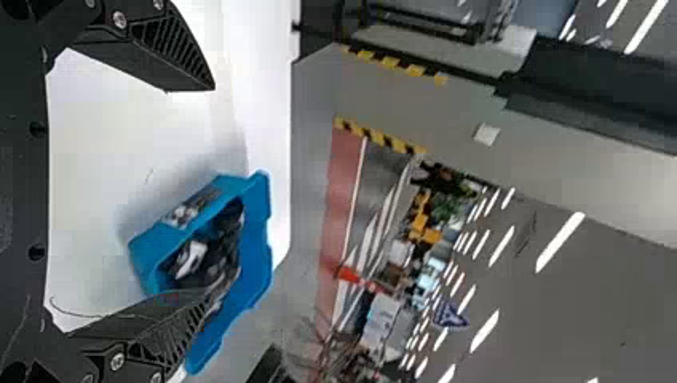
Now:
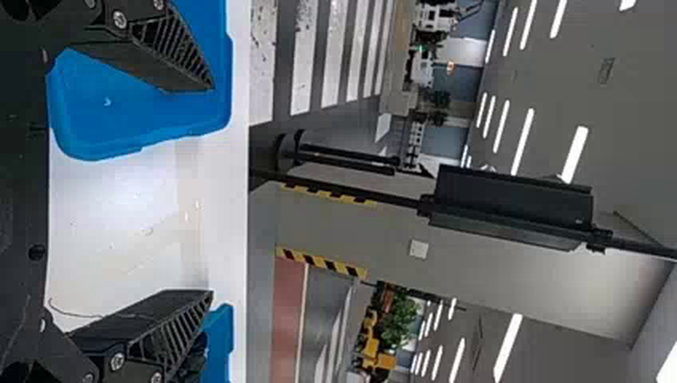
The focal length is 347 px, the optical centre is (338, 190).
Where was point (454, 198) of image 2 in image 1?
[543, 79]
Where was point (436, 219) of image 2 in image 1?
[516, 102]
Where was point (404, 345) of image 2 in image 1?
[452, 224]
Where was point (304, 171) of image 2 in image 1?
[371, 34]
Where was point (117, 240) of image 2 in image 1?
[127, 90]
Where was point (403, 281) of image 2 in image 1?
[461, 166]
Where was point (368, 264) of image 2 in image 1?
[427, 145]
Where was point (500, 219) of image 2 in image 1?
[597, 109]
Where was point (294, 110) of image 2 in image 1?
out of view
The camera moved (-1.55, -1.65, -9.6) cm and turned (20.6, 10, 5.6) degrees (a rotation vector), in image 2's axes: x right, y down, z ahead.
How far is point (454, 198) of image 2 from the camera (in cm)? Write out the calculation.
Match in image 1: (543, 79)
Lens distortion: small
With the camera's turn undone = (543, 79) rotated by (-20.6, -10, -5.6) degrees = (456, 197)
Parallax in x = 456 - 454 = 2 px, too small to triangulate
Depth: about 171.3 cm
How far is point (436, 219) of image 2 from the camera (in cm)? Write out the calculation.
Match in image 1: (516, 102)
Lens distortion: small
With the camera's turn undone = (516, 102) rotated by (-20.6, -10, -5.6) degrees = (438, 218)
Parallax in x = 438 - 436 = 2 px, too small to triangulate
Depth: about 182.0 cm
